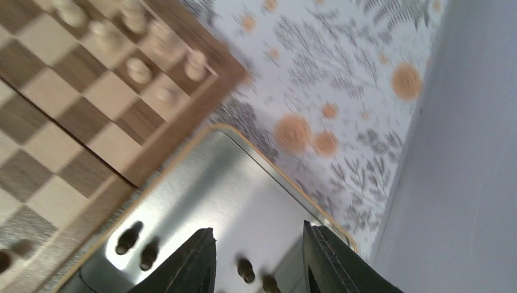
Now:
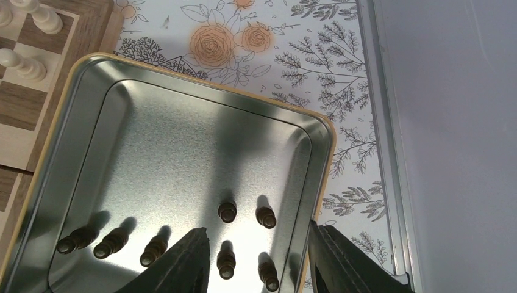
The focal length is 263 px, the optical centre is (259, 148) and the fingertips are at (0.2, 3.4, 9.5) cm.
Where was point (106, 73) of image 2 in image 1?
[225, 138]
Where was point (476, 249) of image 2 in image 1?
out of view
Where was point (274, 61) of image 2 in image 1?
[328, 167]
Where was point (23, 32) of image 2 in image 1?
[173, 68]
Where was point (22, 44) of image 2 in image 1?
[167, 77]
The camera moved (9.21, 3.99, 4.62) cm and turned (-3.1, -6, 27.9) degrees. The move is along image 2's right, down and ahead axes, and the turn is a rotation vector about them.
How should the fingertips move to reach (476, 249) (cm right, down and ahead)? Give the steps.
In image 1: out of view, so can't triangulate
Depth ≈ 20.9 cm
Right of the camera ≈ 17.5 cm
Down from the camera ≈ 8.1 cm
Offset = (right, down, depth) - fingertips = (17.5, 8.1, 20.9) - (0.2, 3.4, 9.5) = (17.3, 4.7, 11.4) cm
Between the fingers? no
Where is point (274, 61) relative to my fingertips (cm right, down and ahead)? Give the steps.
In image 1: (328, 167)
Lens distortion: small
With the camera's turn undone = (328, 167) rotated by (3.1, 6, -27.9) degrees = (355, 111)
Parallax in x = 355 - 274 = 81 px
Pixels from centre = 355 - 259 = 96 px
Depth = (focal length * move right - pixels from centre * move ahead) / parallax = (263 * 9.21 - 96 * 4.62) / 81 = (2422.23 - 443.52) / 81 = 1978.71 / 81 = 24.4 cm
Right of the camera = (x - centre x) * depth / focal length = (274 - 259) * 24.4 / 263 = 1.4 cm
Down from the camera = (y - centre y) * depth / focal length = (61 - 148) * 24.4 / 263 = -8.1 cm
Offset = (right, down, depth) - fingertips = (1.4, -8.1, 24.4) - (0.2, 3.4, 9.5) = (1.2, -11.5, 14.9) cm
Between the fingers? no
